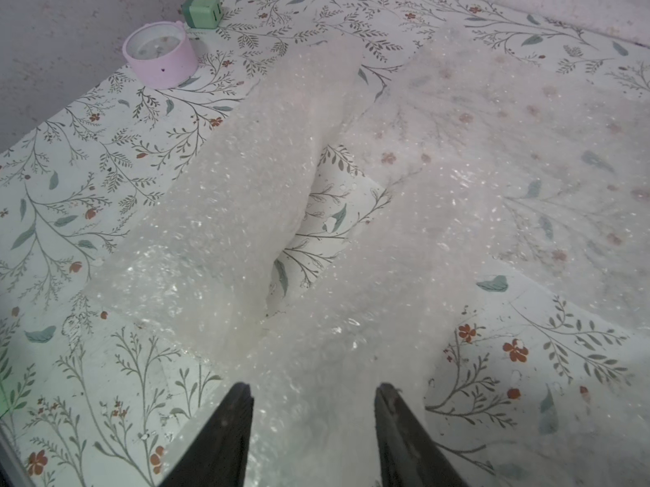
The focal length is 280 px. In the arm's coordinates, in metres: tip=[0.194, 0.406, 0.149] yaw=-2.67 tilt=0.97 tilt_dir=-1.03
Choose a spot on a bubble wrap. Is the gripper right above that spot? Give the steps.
Bubble wrap: pixel (185, 277)
Spot straight below the gripper: (331, 405)
Offset right in the image ≈ -0.078 m
Offset up in the image ≈ 0.059 m
Image right, in the arm's axes = (cos(yaw), sin(yaw)) = (cos(-2.67), sin(-2.67)) = (-0.891, -0.454)
Image up, in the arm's axes = (-sin(yaw), cos(yaw)) = (0.454, -0.891)
Move = offset right × image right + offset up × image up = -0.078 × (-0.891, -0.454) + 0.059 × (0.454, -0.891) = (0.096, -0.017) m
New position = tip + move = (0.194, 0.406) + (0.096, -0.017) = (0.290, 0.389) m
Distance to move = √(0.096² + (-0.017)²) = 0.097 m
Lined up (within 0.02 m)? 0.097 ≥ 0.02, so no
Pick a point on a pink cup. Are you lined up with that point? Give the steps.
Pink cup: pixel (160, 55)
Spot straight below the gripper: (331, 405)
Offset right in the image ≈ -0.216 m
Offset up in the image ≈ 0.381 m
Image right, in the arm's axes = (cos(yaw), sin(yaw)) = (cos(-2.67), sin(-2.67)) = (-0.891, -0.454)
Image up, in the arm's axes = (-sin(yaw), cos(yaw)) = (0.454, -0.891)
Move = offset right × image right + offset up × image up = -0.216 × (-0.891, -0.454) + 0.381 × (0.454, -0.891) = (0.365, -0.241) m
New position = tip + move = (0.194, 0.406) + (0.365, -0.241) = (0.559, 0.165) m
Distance to move = √(0.365² + (-0.241)²) = 0.437 m
Lined up (within 0.02 m)? 0.437 ≥ 0.02, so no
